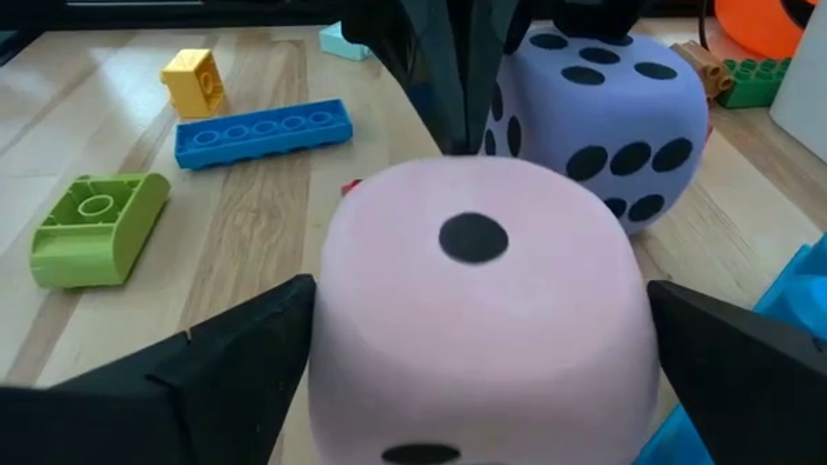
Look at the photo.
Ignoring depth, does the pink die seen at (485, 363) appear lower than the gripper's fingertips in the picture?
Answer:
yes
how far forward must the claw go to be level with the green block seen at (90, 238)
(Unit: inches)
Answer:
2.9 inches
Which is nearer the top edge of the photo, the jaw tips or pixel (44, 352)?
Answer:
the jaw tips
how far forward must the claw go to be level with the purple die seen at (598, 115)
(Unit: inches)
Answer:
2.7 inches
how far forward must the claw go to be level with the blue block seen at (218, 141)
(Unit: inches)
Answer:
6.1 inches
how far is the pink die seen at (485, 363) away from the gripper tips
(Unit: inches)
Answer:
1.1 inches
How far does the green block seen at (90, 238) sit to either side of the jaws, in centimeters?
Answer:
left: 15.6 centimeters
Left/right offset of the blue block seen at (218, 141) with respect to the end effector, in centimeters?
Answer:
left: 13.7 centimeters
